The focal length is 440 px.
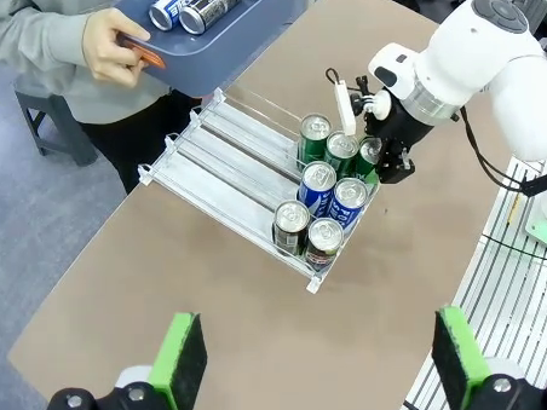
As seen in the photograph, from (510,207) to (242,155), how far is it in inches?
25.56

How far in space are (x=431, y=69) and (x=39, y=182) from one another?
1.79m

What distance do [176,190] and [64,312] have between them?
0.30 m

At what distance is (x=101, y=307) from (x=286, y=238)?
0.34m

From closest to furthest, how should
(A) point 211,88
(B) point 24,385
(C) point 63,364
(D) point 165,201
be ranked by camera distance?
1. (A) point 211,88
2. (C) point 63,364
3. (D) point 165,201
4. (B) point 24,385

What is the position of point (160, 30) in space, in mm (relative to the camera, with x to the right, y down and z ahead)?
(-185, -272, 639)

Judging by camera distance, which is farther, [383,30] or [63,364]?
[383,30]

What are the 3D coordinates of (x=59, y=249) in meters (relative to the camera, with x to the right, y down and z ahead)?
(-0.880, 0.190, 1.641)

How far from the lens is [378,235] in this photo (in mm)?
760

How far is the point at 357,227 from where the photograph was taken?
766 mm

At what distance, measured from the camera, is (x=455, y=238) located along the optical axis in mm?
761

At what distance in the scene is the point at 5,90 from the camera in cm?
199.3

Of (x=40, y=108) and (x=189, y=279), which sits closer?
(x=189, y=279)

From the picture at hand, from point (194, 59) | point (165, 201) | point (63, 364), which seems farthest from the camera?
point (165, 201)

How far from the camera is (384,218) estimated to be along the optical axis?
2.544 feet

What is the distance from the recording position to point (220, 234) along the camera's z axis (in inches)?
29.67

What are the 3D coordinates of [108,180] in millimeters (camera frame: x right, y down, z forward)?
(-714, -97, 1787)

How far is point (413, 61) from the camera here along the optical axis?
51.1 centimetres

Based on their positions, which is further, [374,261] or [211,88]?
[374,261]

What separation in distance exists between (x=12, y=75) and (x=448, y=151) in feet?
7.37

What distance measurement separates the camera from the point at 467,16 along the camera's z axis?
0.41m

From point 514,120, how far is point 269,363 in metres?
0.50

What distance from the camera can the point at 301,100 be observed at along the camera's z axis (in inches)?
34.66
